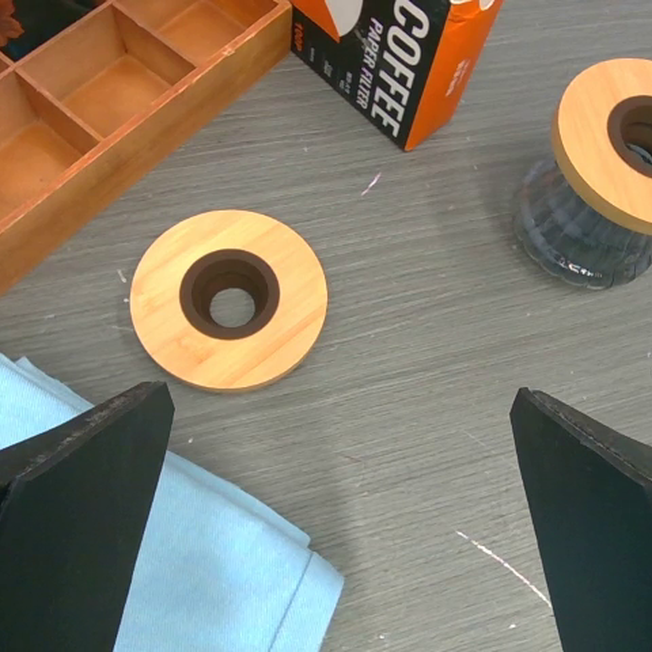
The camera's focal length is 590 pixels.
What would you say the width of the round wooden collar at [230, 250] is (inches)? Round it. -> 5 in
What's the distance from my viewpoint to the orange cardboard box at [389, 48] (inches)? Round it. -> 15 in
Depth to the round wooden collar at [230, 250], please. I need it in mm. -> 371 mm
